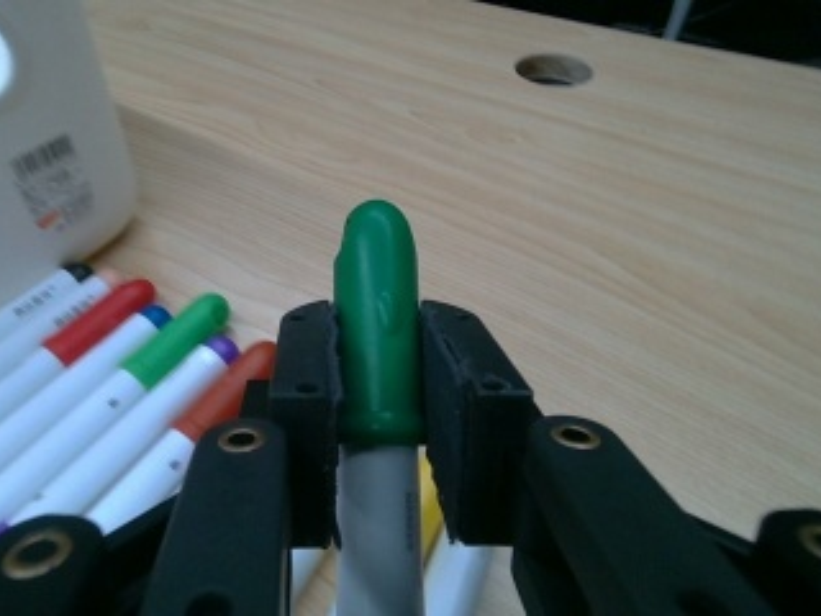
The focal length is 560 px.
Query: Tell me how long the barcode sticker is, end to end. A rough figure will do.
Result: 35 millimetres
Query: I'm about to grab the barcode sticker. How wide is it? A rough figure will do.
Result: 24 millimetres
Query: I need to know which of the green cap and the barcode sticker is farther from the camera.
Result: the barcode sticker
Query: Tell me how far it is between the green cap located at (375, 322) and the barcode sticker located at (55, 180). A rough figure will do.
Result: 170 millimetres
